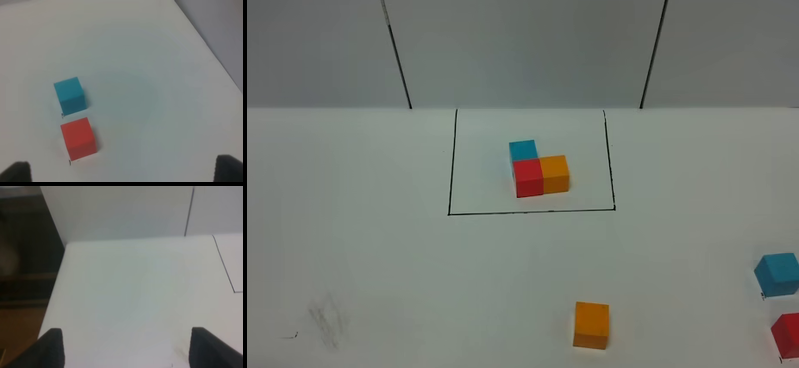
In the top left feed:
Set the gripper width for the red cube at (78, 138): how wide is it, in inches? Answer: 1.6 inches
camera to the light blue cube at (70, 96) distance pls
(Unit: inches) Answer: 13.7 inches
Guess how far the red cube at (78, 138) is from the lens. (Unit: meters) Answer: 0.308 meters
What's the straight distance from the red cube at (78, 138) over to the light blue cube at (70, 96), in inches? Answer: 2.9 inches
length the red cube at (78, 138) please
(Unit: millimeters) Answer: 60 millimeters
